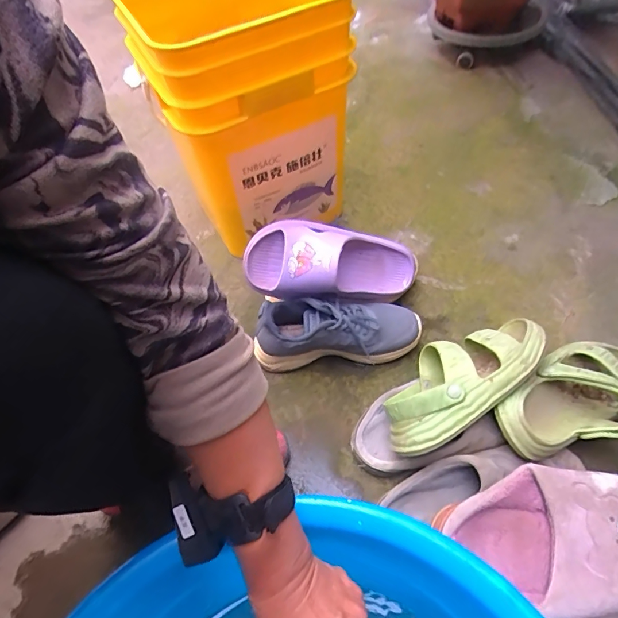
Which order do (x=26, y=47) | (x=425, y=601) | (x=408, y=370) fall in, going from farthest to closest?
(x=408, y=370), (x=425, y=601), (x=26, y=47)

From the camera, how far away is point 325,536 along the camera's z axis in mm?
376

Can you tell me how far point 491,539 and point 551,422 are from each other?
17.0 cm

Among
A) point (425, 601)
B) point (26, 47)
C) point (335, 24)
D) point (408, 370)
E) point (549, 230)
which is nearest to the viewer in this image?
point (26, 47)

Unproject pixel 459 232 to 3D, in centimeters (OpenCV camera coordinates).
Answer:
(27.1, -13.7, 77.0)

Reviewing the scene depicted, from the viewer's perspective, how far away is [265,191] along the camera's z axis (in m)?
0.666

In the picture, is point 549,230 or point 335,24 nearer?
point 335,24

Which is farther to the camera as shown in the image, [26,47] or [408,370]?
[408,370]

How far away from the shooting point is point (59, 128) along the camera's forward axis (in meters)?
0.190

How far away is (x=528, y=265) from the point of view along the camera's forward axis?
2.326 ft

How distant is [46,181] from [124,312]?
78mm

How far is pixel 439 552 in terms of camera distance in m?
0.348

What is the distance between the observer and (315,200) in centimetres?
74.0

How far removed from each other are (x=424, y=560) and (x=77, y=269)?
334 millimetres

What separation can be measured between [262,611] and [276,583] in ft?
0.067

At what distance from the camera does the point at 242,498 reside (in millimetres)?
305

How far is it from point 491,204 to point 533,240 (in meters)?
0.114

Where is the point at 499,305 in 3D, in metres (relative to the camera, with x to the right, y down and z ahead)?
(0.304, -0.006, 0.683)

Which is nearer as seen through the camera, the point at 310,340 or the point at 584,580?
the point at 584,580

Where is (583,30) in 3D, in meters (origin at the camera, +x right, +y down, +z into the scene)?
(0.740, -0.749, 1.150)

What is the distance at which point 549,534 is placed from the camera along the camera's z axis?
0.429 meters

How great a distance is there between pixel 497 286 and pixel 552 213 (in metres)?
0.230

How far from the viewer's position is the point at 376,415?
0.576 metres
